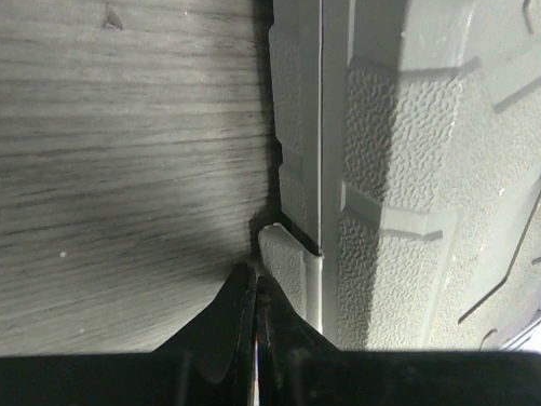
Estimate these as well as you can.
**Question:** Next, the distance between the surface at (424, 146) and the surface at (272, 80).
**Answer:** 4.1 centimeters.

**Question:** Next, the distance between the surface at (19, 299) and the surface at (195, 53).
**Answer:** 6.7 centimeters.

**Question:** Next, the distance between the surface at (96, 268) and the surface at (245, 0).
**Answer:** 7.0 centimeters.

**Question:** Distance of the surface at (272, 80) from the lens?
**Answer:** 11.3 centimeters.

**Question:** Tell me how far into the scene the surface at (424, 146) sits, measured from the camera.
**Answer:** 9.2 centimeters.

